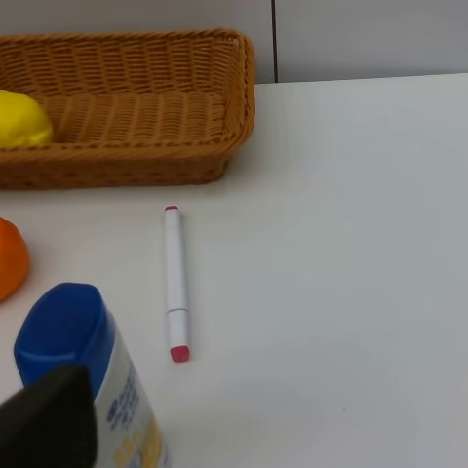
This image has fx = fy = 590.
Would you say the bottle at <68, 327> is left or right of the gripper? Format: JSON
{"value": "left"}
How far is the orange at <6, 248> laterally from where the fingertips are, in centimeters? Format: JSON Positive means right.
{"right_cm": -20.7}
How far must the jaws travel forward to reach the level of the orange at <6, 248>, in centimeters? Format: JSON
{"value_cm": 30.7}
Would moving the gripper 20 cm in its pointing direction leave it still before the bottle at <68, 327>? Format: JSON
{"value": false}
